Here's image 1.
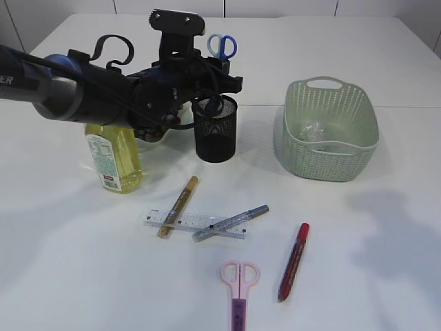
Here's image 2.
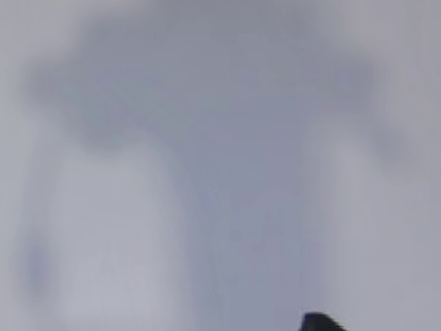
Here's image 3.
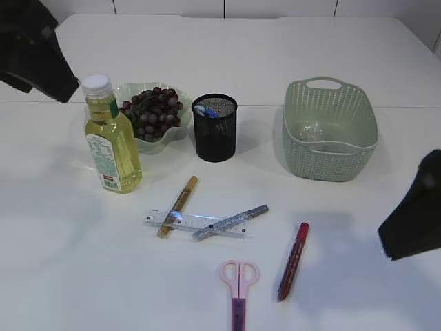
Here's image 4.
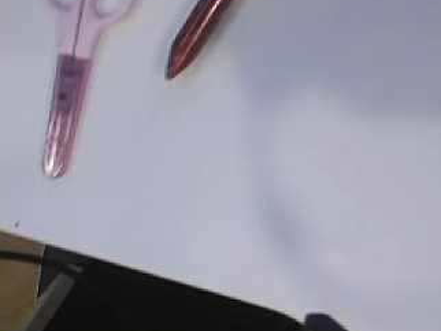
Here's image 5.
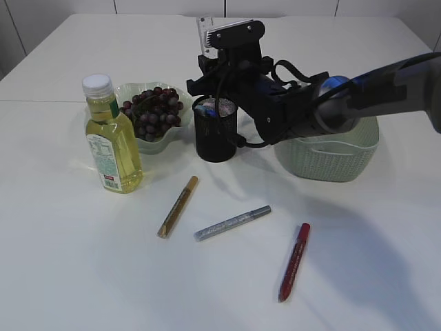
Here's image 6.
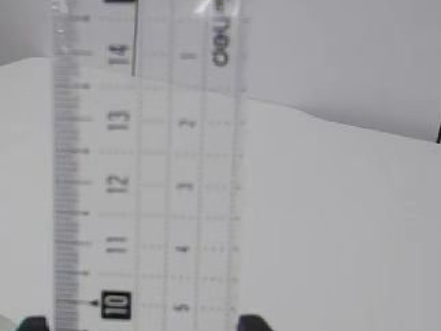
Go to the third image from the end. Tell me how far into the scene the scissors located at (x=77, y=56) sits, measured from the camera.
The scissors located at (x=77, y=56) appears at a camera distance of 354 mm.
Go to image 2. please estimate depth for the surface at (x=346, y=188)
The distance between the lens and the surface at (x=346, y=188) is 338 mm.
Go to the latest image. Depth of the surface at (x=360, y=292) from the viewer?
The z-distance from the camera to the surface at (x=360, y=292) is 479 mm.
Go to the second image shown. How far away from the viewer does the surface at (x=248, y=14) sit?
Seen from the camera, the surface at (x=248, y=14) lies at a depth of 336 mm.
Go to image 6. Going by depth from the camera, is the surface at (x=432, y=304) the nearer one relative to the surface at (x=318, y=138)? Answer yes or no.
Yes.
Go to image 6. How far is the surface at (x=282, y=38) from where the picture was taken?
The distance between the lens and the surface at (x=282, y=38) is 830 mm.
